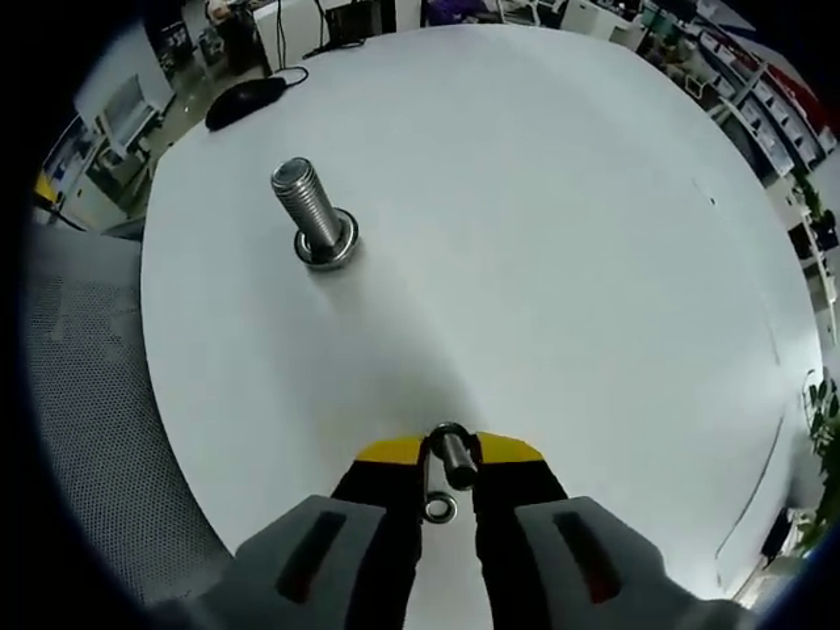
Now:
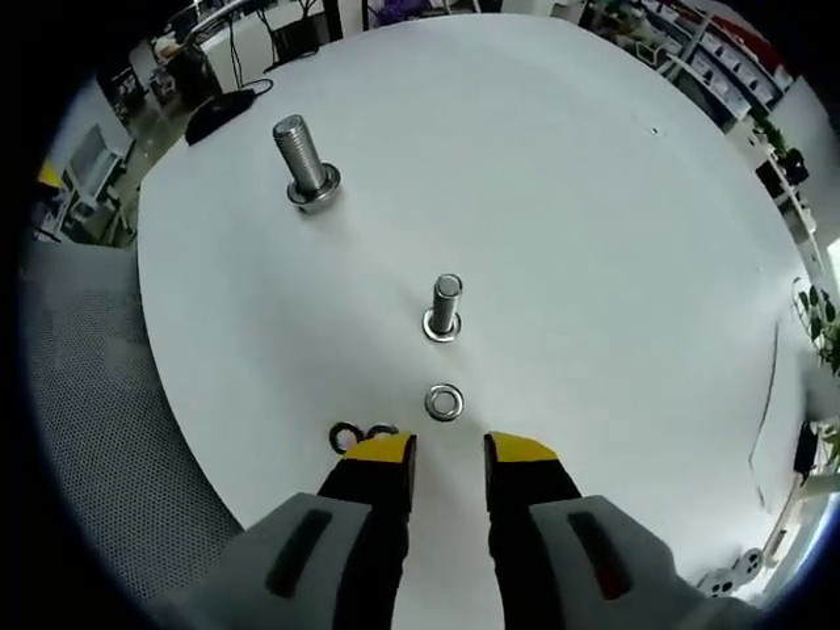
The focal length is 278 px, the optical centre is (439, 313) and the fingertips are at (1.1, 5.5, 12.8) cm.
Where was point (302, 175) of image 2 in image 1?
[311, 228]
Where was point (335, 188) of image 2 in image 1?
[351, 245]
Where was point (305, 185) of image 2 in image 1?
[315, 240]
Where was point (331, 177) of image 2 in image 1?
[347, 229]
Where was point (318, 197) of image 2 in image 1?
[329, 258]
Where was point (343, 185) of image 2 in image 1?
[363, 237]
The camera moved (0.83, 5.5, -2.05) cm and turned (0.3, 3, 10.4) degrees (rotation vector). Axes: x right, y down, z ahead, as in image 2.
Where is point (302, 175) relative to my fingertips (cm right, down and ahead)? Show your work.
In image 1: (311, 228)
Lens distortion: too large to triangulate
Estimated depth ≈ 13.6 cm
Right of the camera ≈ -8.2 cm
Down from the camera ≈ -8.2 cm
Offset = (right, down, depth) - fingertips = (-8.2, -8.2, 13.6) - (1.1, 5.5, 12.8) = (-9.3, -13.7, 0.8) cm
Would the fingertips close on that exact spot? no
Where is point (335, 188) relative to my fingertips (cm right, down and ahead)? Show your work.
In image 1: (351, 245)
Lens distortion: too large to triangulate
Estimated depth ≈ 15.4 cm
Right of the camera ≈ -6.6 cm
Down from the camera ≈ -7.9 cm
Offset = (right, down, depth) - fingertips = (-6.6, -7.9, 15.4) - (1.1, 5.5, 12.8) = (-7.7, -13.4, 2.6) cm
Would the fingertips close on that exact spot? no
